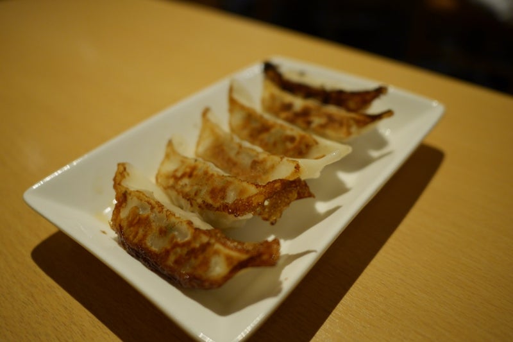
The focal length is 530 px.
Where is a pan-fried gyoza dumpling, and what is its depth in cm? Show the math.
Location: (178, 236)
Opposite edges: (115, 204), (269, 265)
Size in pixels = √((269 − 115)² + (265 − 204)²) = 166 px
Physical size ≈ 7.8 cm
Distance = focal length × physical size / size in pixels = 530 × 7.8 / 166 = 24.9 cm
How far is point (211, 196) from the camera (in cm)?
27.6
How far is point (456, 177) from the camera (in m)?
0.33
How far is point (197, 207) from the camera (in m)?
0.28
